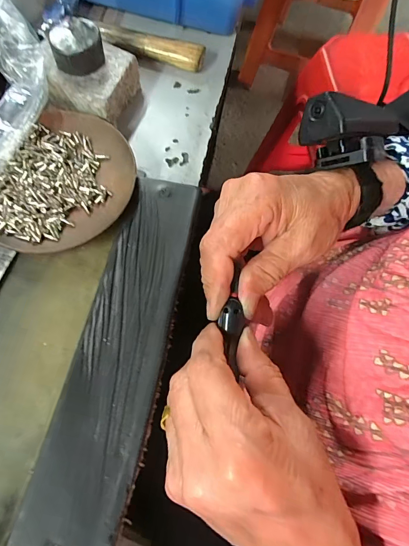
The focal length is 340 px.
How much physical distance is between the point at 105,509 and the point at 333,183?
22.0cm

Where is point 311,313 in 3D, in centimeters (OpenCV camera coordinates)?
(7.6, 2.7, 26.9)

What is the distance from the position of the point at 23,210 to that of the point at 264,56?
3.645 feet

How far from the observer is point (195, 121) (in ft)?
0.892

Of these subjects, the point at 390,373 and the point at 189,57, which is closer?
the point at 390,373

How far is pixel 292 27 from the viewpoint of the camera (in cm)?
133.0

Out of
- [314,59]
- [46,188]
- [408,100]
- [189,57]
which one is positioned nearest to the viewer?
[46,188]

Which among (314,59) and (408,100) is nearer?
(408,100)

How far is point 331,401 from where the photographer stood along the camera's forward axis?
8.83 inches

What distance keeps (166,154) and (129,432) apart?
194 millimetres

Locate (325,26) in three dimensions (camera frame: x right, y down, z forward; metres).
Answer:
(0.459, -0.985, 1.322)

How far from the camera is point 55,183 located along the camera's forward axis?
0.220 metres

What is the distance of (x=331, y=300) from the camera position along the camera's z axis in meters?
0.262

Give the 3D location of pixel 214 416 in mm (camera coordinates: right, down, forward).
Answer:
(2, 59, 150)

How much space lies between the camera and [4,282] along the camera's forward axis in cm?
20.6

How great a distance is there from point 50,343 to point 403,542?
0.200 metres

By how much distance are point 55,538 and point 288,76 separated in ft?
4.099

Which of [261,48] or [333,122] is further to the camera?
[261,48]

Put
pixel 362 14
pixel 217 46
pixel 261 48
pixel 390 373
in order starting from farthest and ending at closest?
pixel 261 48, pixel 362 14, pixel 217 46, pixel 390 373

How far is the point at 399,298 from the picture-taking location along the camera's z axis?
8.00 inches

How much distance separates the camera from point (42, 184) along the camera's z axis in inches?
8.51

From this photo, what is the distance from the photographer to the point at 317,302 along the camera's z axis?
269 mm

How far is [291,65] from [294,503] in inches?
47.74
